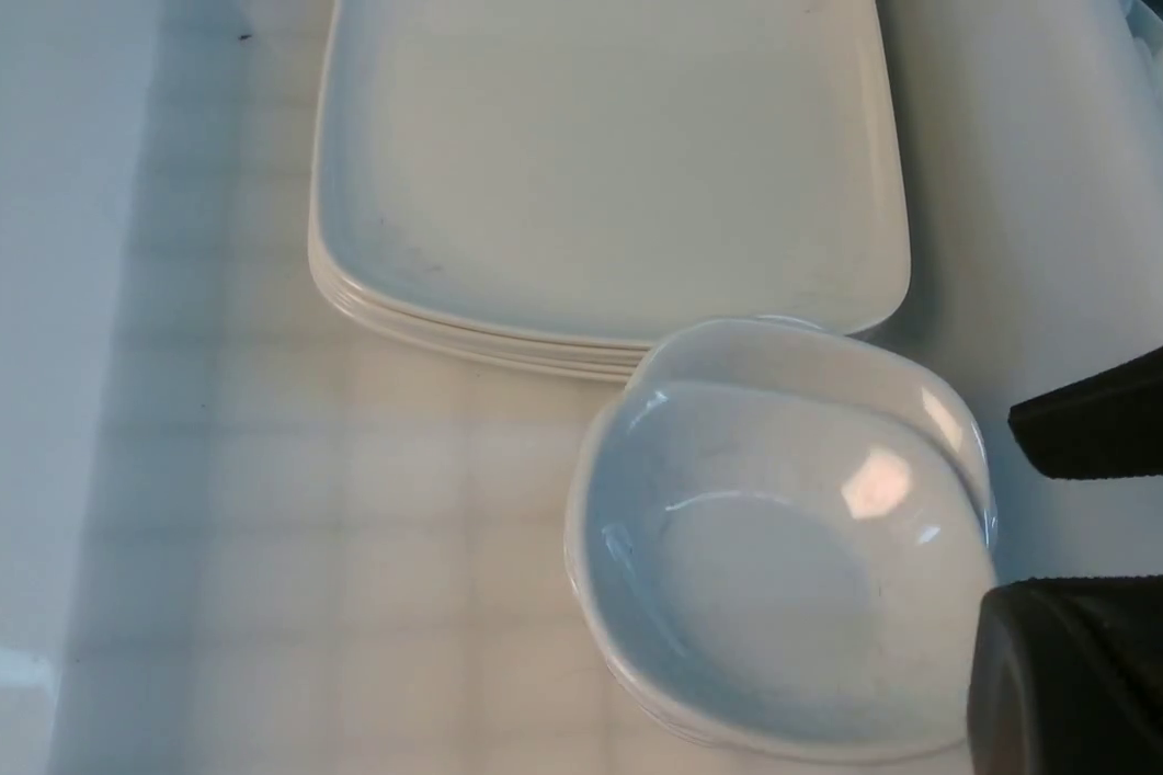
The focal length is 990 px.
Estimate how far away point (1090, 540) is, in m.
0.342
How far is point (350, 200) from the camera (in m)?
0.363
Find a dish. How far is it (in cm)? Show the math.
Location: (777, 557)
Opposite edges: (744, 748), (806, 399)
Size in pixels = √((806 − 744)² + (748 − 399)²) = 354 px
True size ≈ 11.6 cm
Distance from the camera = focal length × true size / size in pixels = 990 × 11.6 / 354 = 32.4 cm
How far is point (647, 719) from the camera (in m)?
0.359
